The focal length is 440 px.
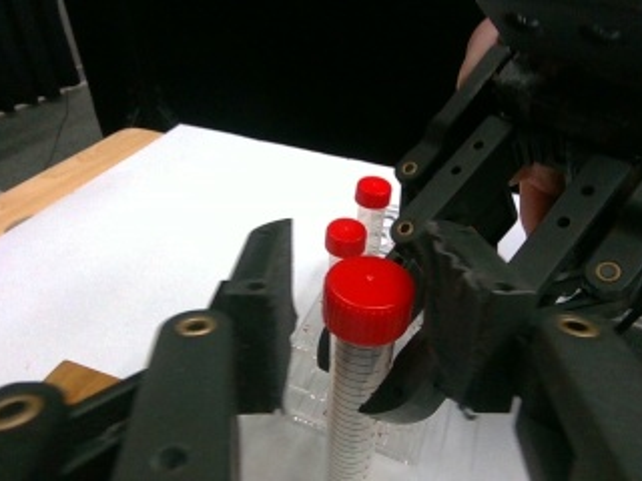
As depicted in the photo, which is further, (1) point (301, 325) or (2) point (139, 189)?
(2) point (139, 189)

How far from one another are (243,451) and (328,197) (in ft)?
0.94

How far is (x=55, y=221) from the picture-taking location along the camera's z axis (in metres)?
0.43

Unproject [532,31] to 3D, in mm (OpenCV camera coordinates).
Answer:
(56, -56, 115)

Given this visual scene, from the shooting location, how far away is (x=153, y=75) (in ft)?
4.45

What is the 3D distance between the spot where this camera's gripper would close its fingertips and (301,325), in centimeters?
23.0

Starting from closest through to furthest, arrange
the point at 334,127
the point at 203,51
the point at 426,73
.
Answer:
the point at 426,73, the point at 334,127, the point at 203,51

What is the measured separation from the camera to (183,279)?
1.216 ft

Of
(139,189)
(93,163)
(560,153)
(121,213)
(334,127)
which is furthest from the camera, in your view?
(334,127)

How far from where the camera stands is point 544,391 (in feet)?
0.21

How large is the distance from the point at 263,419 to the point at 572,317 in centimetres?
24.2

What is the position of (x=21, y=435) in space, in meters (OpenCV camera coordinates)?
(-0.036, 0.024, 0.052)

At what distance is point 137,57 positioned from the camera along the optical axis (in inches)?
51.86

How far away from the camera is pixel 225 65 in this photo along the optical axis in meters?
1.16

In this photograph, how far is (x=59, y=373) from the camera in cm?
19.6

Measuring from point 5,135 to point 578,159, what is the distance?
2390 millimetres

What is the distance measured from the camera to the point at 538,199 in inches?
6.62

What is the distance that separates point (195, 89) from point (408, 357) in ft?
4.33

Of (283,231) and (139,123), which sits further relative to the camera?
(139,123)

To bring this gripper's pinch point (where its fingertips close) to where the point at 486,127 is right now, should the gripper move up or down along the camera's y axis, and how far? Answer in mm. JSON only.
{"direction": "up", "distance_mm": 44}

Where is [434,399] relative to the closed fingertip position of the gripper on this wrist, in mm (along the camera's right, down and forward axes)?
(22, 36, 5)

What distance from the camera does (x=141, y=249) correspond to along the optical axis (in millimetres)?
400

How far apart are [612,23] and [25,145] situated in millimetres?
2241

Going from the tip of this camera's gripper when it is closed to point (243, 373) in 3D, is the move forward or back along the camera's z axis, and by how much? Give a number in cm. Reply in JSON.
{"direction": "back", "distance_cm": 3.3}

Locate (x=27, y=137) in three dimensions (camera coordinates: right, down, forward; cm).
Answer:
(-130.5, -45.9, 191.6)

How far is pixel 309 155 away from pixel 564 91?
44.6 centimetres

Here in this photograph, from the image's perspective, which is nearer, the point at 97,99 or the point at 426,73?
the point at 426,73
